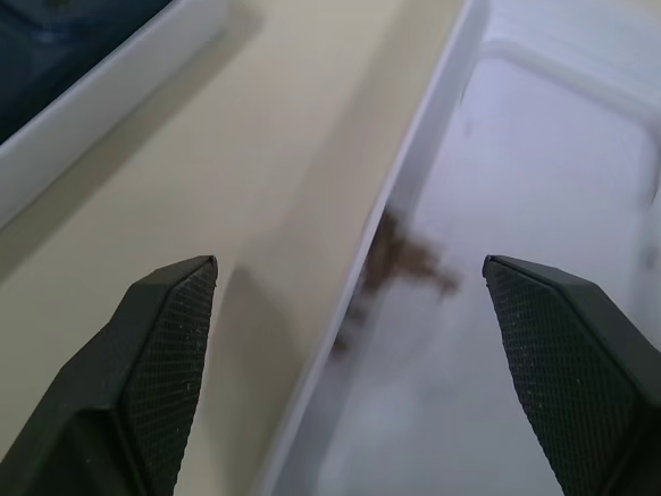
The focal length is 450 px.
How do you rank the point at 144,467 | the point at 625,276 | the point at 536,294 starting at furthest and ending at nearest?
the point at 625,276
the point at 536,294
the point at 144,467

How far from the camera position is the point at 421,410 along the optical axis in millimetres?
116

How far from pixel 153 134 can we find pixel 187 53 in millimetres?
31

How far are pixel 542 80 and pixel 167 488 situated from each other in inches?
7.12

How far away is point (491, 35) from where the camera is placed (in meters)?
0.18

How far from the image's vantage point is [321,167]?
140mm

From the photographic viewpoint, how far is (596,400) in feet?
0.21

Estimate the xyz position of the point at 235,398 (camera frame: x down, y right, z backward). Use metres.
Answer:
(0.036, -0.023, -0.107)

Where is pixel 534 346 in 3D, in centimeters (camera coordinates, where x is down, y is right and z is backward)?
(1.8, 3.7, -8.3)

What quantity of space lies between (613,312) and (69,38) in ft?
0.43

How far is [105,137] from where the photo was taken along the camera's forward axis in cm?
12.6

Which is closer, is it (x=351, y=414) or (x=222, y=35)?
(x=351, y=414)

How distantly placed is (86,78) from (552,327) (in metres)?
0.12

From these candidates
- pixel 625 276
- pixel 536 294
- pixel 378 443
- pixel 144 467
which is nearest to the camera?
pixel 144 467

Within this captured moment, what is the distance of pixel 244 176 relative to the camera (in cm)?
13.2

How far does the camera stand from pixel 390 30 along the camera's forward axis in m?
0.17

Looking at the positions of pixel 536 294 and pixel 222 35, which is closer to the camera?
pixel 536 294

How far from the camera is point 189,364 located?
0.08 meters

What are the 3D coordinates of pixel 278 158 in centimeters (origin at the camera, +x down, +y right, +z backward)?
(-2.8, -1.6, -13.7)

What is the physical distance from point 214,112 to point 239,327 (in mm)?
68

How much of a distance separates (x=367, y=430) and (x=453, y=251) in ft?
0.19

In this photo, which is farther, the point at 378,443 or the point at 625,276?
the point at 625,276

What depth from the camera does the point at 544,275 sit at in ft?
0.27
